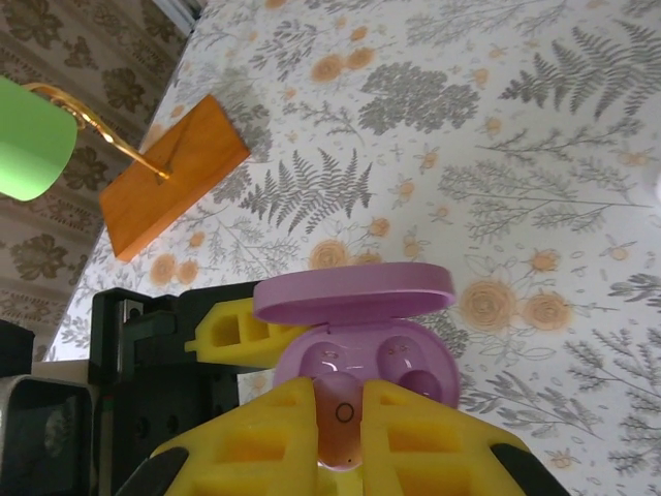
Q: What depth does the camera see the spot at column 48, row 41 at?
A. 93.0 cm
B. 30.7 cm
C. 53.4 cm
A: C
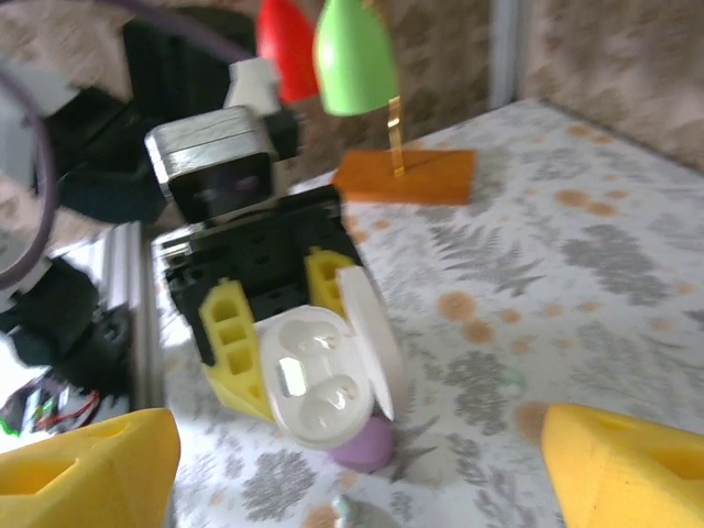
Q: What depth does the camera see the spot at column 462, row 300 at?
A. 47.3 cm
B. 22.6 cm
A: A
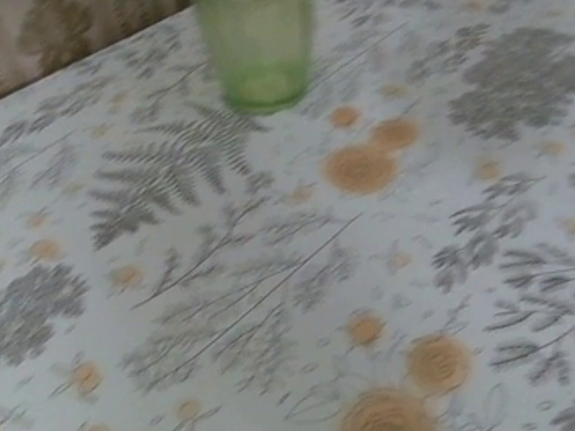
Q: What depth does the camera see the spot at column 189, row 143 at?
A. 43.1 cm
B. 80.2 cm
A: A
